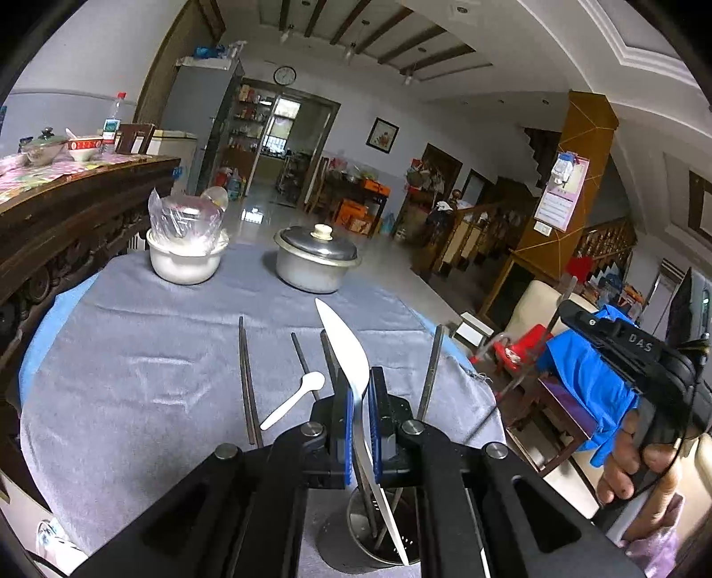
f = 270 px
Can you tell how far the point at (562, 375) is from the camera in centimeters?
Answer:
approx. 105.0 cm
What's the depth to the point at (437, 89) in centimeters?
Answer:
approx. 315.0 cm
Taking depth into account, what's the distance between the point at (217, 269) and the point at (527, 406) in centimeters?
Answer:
approx. 142.5 cm
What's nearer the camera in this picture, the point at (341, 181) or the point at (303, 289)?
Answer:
the point at (303, 289)
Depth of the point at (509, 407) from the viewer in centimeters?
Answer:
approx. 137.6 cm
